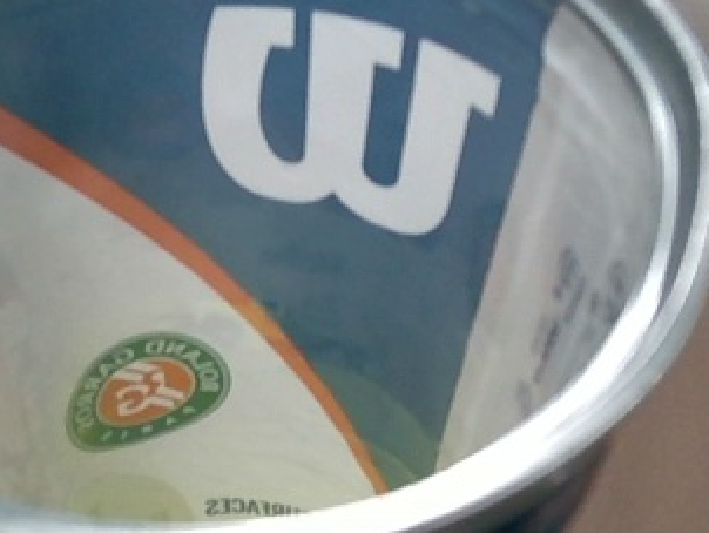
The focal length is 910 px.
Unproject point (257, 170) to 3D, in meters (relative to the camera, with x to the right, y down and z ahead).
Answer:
(-0.014, -0.014, 0.131)

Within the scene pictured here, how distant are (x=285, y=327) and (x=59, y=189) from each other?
1.69 inches

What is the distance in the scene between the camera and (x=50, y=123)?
11.8cm

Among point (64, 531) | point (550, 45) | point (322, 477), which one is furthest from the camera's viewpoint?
point (322, 477)

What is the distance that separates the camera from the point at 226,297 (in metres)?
0.14

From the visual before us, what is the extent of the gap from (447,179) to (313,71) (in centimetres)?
2.3

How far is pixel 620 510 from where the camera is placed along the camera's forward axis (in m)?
0.28

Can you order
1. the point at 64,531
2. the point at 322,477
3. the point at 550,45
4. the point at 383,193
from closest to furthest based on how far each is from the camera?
the point at 64,531
the point at 550,45
the point at 383,193
the point at 322,477

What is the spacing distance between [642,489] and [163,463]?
177 millimetres

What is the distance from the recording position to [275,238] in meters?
0.14

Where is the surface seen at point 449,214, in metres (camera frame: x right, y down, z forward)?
(0.013, -0.007, 0.125)

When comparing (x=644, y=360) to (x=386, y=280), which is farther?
(x=386, y=280)

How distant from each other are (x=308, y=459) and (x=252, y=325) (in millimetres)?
28

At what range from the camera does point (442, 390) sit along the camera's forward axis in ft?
0.46

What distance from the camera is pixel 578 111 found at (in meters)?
0.10

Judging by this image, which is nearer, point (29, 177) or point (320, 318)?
point (29, 177)

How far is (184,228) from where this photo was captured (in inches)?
5.37

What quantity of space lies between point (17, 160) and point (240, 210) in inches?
1.30

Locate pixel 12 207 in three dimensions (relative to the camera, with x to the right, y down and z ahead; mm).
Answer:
(-46, -8, 120)

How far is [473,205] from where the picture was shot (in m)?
0.12

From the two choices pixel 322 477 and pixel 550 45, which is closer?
pixel 550 45

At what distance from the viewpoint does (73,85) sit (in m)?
0.12

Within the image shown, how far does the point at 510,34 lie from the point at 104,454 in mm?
96
